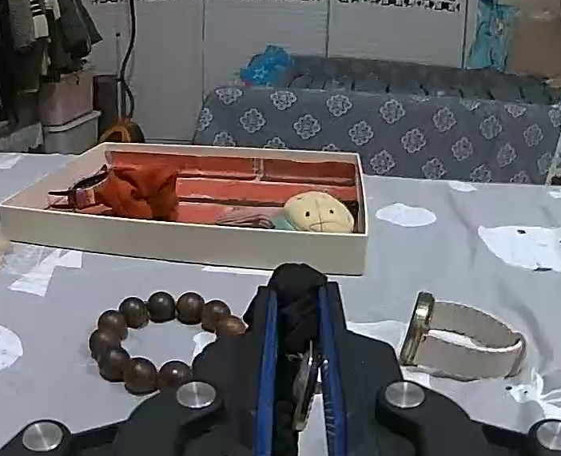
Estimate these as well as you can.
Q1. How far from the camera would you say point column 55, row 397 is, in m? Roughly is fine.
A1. 0.24 m

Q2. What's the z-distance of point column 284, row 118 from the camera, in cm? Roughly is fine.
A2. 159 cm

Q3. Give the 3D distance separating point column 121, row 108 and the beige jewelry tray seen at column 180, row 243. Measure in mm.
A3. 3194 mm

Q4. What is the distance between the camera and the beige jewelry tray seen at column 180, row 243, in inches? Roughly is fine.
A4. 15 in

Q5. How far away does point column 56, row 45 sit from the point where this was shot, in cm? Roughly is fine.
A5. 231 cm

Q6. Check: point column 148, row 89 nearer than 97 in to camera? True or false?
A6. false

